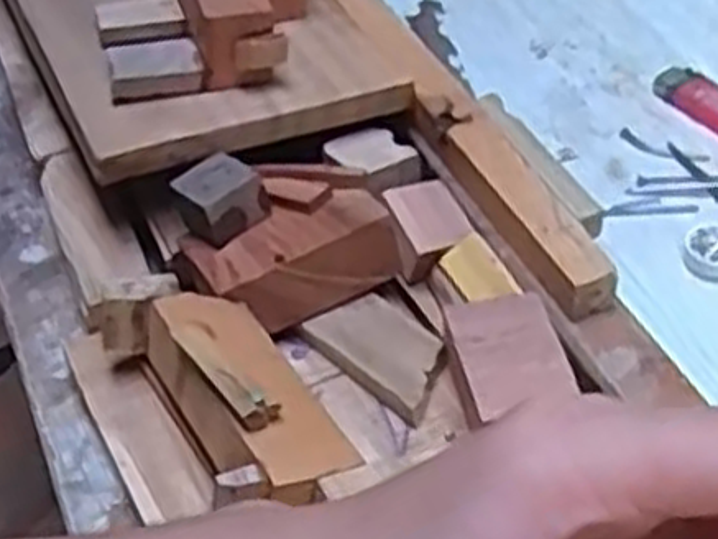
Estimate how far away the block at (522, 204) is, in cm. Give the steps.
Opposite edges: (455, 126), (605, 309)
Real size: about 10.9 cm
Size in pixels = sqrt((605 - 455)^2 + (309 - 126)^2) = 237 px
Focal length: about 1140 px
Distance = focal length * real size / size in pixels = 1140 * 10.9 / 237 = 52.4 cm
